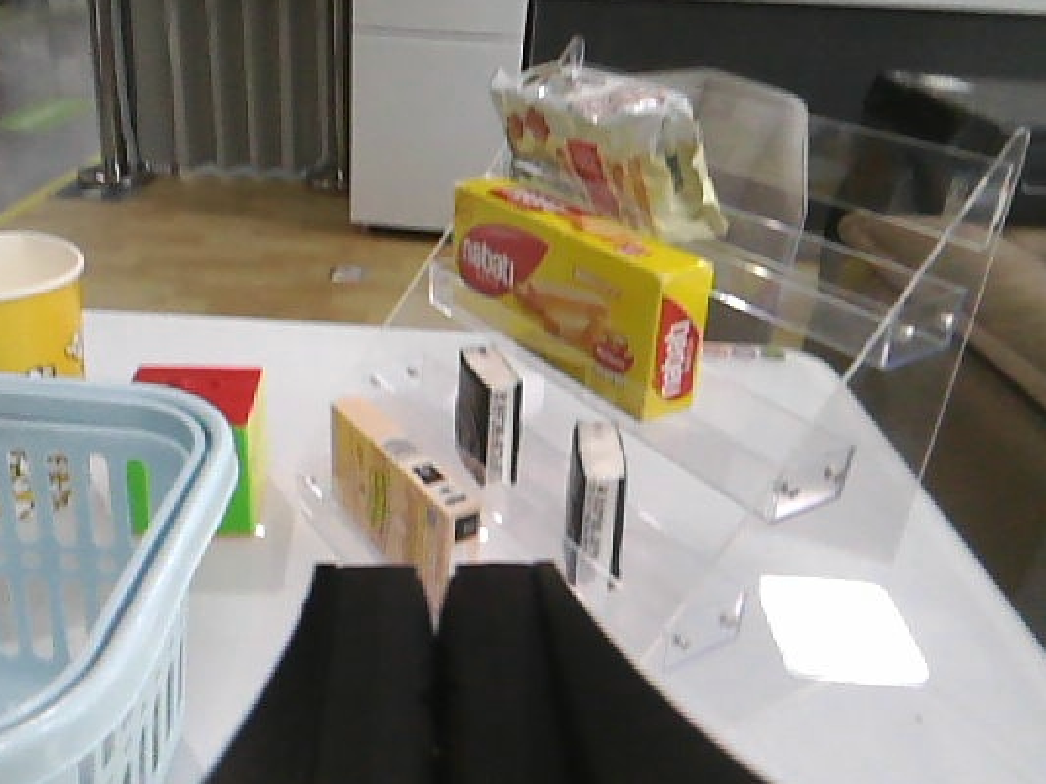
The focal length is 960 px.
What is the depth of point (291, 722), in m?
0.09
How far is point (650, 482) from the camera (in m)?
0.73
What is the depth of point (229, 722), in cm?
51.3
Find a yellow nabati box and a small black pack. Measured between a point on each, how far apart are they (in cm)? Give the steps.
Yellow nabati box: at (580, 295), depth ≈ 53.8 cm
Small black pack: at (488, 414), depth ≈ 55.9 cm
Gap in the image plane ≈ 8.4 cm
Depth gap = 55.9 - 53.8 = 2.1 cm
Straight-line distance = √(gap in the image plane² + depth gap²) = √(8.4² + 2.1²) = 8.7 cm
